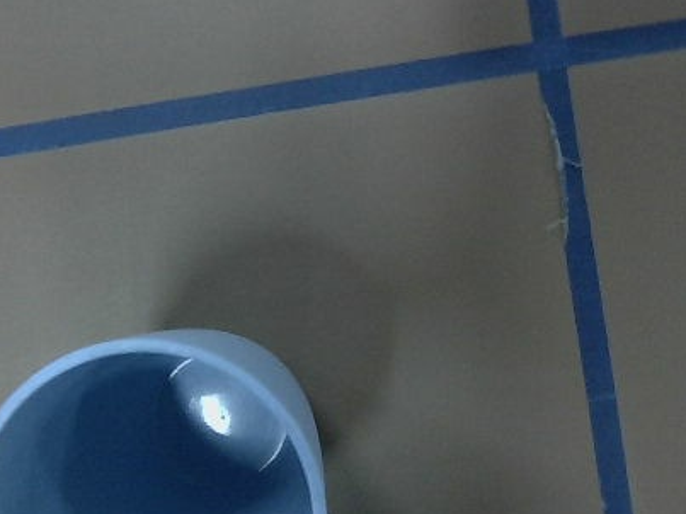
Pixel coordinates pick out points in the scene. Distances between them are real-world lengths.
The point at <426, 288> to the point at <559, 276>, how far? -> About 44 mm
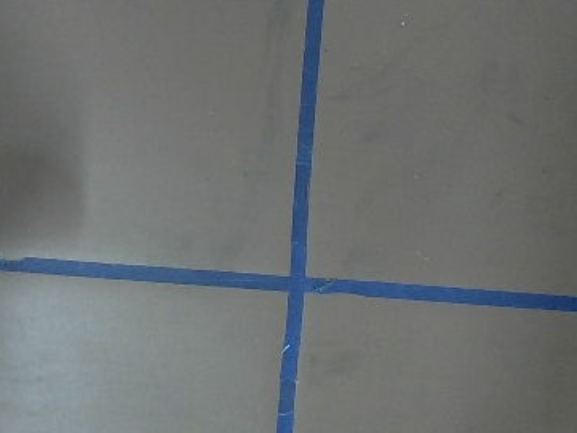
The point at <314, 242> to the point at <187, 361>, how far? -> About 112 mm
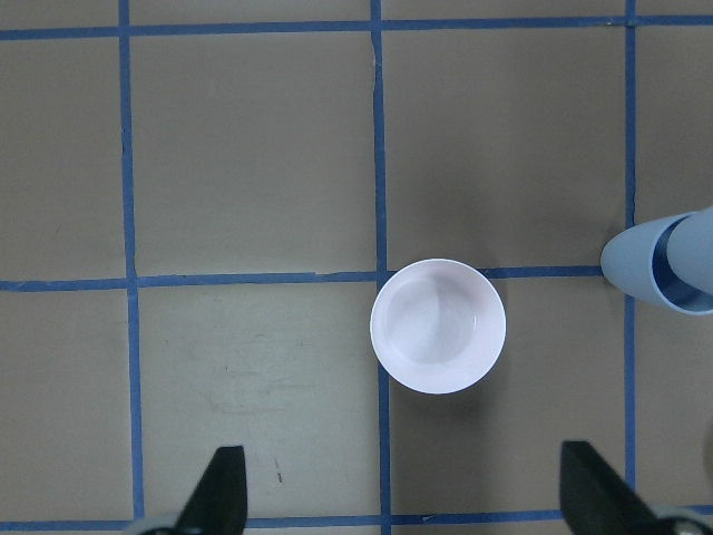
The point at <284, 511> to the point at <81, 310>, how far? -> About 276 mm
